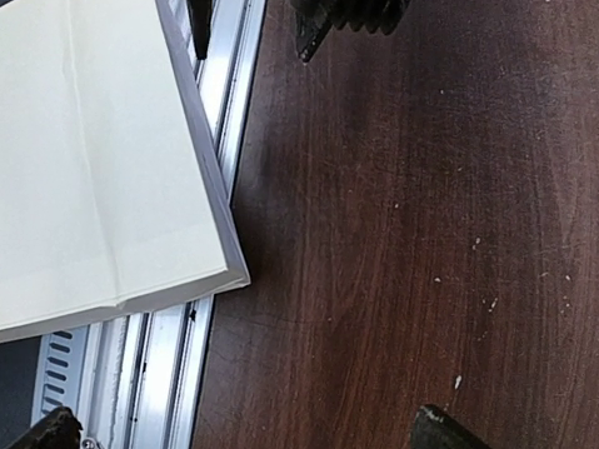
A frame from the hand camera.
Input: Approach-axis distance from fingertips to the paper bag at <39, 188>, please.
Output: 12.2 centimeters.
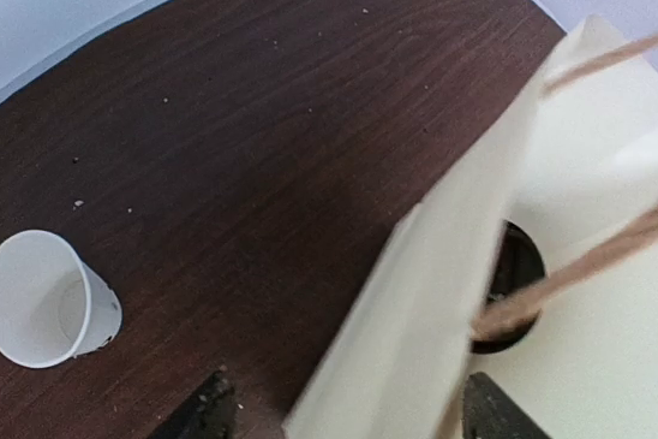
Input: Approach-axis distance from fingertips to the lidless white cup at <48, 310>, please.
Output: 13.2 centimeters.
